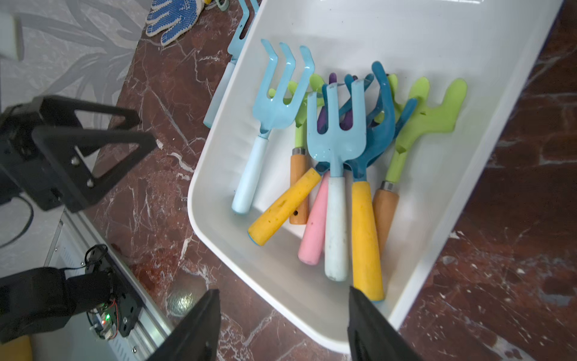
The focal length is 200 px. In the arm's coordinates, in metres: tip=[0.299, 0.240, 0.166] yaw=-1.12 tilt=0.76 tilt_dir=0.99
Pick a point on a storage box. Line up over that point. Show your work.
Storage box: at (477, 41)
Going straight down, the gripper lands at: (337, 255)
Gap right in the picture: about 0.140 m
Gap up in the picture: about 0.195 m
Picture right, in the arm's axes = (cos(yaw), sin(yaw)) = (cos(-1.12), sin(-1.12)) = (0.436, -0.900)
Picture up, in the arm's axes = (-sin(yaw), cos(yaw)) = (0.900, 0.436)
Move = gap right * picture right + gap up * picture up = 0.140 * (0.436, -0.900) + 0.195 * (0.900, 0.436) = (0.237, -0.041) m
Goal = tip + move = (0.299, 0.240) + (0.237, -0.041) = (0.536, 0.199) m
Distance to move = sqrt(0.237^2 + (-0.041)^2) = 0.241 m
Lined up before the move (within 0.02 m)? 0.241 >= 0.02, so no
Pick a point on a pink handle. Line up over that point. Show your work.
Pink handle: at (313, 237)
Going straight down, the gripper lands at: (337, 255)
Gap right in the picture: about -0.026 m
Gap up in the picture: about 0.016 m
Picture right, in the arm's axes = (cos(yaw), sin(yaw)) = (cos(-1.12), sin(-1.12)) = (0.436, -0.900)
Picture up, in the arm's axes = (-sin(yaw), cos(yaw)) = (0.900, 0.436)
Move = gap right * picture right + gap up * picture up = -0.026 * (0.436, -0.900) + 0.016 * (0.900, 0.436) = (0.003, 0.030) m
Goal = tip + move = (0.299, 0.240) + (0.003, 0.030) = (0.302, 0.270) m
Distance to move = sqrt(0.003^2 + 0.030^2) = 0.030 m
Lined up before the move (within 0.02 m)? 0.030 >= 0.02, so no
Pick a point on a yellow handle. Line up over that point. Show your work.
Yellow handle: at (367, 277)
Going straight down, the gripper lands at: (337, 255)
Gap right in the picture: about 0.029 m
Gap up in the picture: about -0.013 m
Picture right, in the arm's axes = (cos(yaw), sin(yaw)) = (cos(-1.12), sin(-1.12)) = (0.436, -0.900)
Picture up, in the arm's axes = (-sin(yaw), cos(yaw)) = (0.900, 0.436)
Move = gap right * picture right + gap up * picture up = 0.029 * (0.436, -0.900) + (-0.013) * (0.900, 0.436) = (0.001, -0.032) m
Goal = tip + move = (0.299, 0.240) + (0.001, -0.032) = (0.300, 0.208) m
Distance to move = sqrt(0.001^2 + (-0.032)^2) = 0.032 m
Lined up before the move (within 0.02 m)? 0.032 >= 0.02, so no
